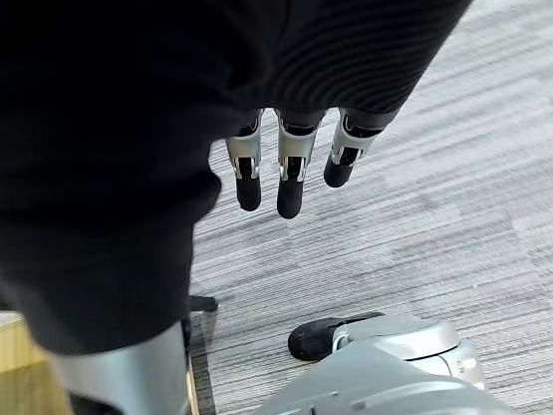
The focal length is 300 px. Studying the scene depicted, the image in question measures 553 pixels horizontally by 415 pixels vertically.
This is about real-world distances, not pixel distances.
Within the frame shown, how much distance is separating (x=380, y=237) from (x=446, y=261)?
112 mm

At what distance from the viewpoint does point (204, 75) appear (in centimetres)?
4.8

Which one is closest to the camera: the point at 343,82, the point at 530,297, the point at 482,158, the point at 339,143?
the point at 343,82

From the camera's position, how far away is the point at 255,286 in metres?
0.56

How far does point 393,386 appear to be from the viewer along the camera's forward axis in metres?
0.12

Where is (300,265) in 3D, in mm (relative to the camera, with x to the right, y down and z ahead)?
(44, 109, 557)

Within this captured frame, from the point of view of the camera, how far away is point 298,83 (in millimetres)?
71

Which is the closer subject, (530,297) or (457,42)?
(530,297)

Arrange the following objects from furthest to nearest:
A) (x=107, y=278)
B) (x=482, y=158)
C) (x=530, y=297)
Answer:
(x=482, y=158)
(x=530, y=297)
(x=107, y=278)

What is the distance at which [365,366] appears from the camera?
0.565ft

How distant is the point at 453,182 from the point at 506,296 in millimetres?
202

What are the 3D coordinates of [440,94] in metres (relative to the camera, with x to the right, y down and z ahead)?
(0.309, -0.213, 0.584)

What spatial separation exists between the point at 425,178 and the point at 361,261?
0.19 metres

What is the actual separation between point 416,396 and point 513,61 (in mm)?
688

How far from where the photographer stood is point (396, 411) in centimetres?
10.0

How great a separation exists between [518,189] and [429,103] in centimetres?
21.5

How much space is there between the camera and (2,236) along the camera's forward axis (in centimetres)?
4.2

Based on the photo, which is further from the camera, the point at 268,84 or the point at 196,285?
the point at 196,285

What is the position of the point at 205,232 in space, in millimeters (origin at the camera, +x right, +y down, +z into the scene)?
(-148, 53, 620)

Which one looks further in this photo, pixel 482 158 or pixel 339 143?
pixel 482 158

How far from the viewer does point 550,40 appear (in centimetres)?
56.3

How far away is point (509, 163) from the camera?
0.52 m

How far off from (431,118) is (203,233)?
49.6 cm
